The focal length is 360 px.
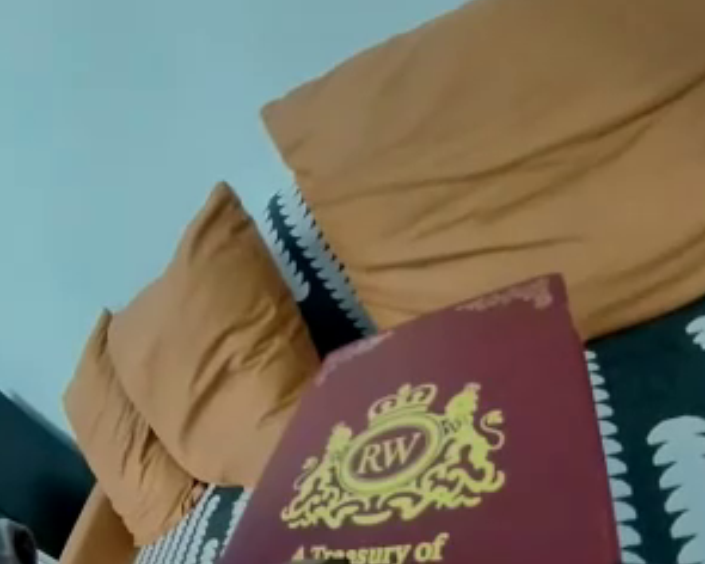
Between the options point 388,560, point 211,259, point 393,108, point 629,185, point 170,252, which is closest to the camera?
point 388,560

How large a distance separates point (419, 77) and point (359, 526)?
13.29 inches

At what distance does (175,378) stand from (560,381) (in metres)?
0.47

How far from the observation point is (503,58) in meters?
0.28

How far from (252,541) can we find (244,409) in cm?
31.9

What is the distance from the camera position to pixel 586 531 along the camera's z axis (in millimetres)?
56

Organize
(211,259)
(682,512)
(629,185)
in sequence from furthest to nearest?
(211,259) > (629,185) > (682,512)

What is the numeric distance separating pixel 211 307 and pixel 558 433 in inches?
15.42

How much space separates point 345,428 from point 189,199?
0.63m

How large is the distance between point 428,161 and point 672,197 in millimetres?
207

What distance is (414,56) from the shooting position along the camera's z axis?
314mm

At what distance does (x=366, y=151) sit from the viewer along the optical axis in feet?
1.13

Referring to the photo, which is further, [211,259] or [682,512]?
[211,259]

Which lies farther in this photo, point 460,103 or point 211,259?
point 211,259

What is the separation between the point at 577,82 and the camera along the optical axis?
0.25 meters

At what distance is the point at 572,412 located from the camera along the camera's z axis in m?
0.08

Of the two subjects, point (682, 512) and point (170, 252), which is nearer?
point (682, 512)

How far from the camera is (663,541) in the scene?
11.3 cm

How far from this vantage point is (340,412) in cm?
13.3

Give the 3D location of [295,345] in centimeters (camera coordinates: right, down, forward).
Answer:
(-6.8, 7.1, 43.0)

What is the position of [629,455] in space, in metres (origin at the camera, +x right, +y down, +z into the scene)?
(0.178, 0.108, 0.169)

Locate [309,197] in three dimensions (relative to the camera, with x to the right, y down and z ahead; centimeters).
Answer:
(-4.6, -8.9, 40.3)

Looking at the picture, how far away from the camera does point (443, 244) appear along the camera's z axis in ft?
1.07
